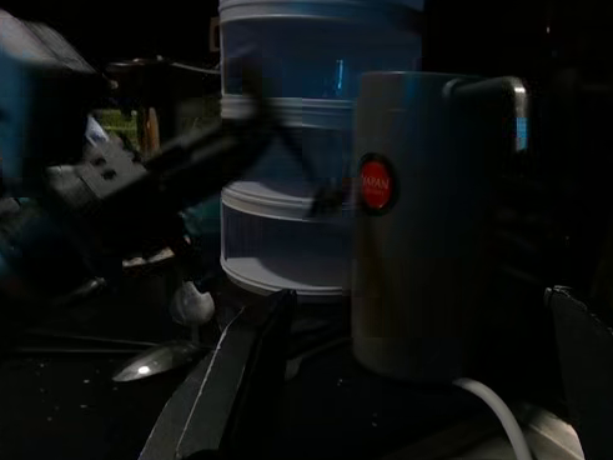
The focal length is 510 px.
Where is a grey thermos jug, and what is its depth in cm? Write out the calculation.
Position in the image: (436, 134)
Edge pixels: (429, 381), (443, 74)
Size in pixels = sqrt((443 - 429)**2 + (381 - 74)**2) = 307 px
Real size ~ 23.2 cm
Depth = focal length * real size / size in pixels = 510 * 23.2 / 307 = 38.5 cm
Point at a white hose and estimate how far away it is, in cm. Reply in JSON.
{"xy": [472, 386], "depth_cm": 40.1}
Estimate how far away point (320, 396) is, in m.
0.383
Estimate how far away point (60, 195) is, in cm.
23.5
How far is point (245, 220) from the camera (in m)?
0.543
